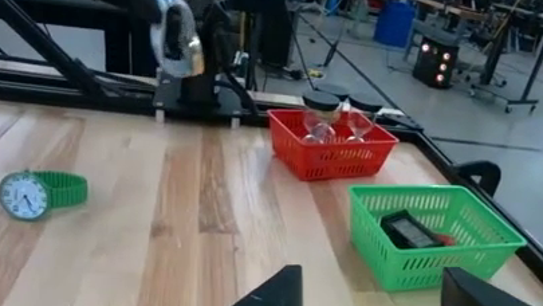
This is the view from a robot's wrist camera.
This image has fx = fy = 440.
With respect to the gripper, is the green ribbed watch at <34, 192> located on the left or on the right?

left

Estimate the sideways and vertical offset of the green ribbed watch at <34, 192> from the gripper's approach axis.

left 27.3 centimeters and down 6.4 centimeters

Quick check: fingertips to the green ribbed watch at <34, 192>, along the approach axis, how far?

26.5 centimeters

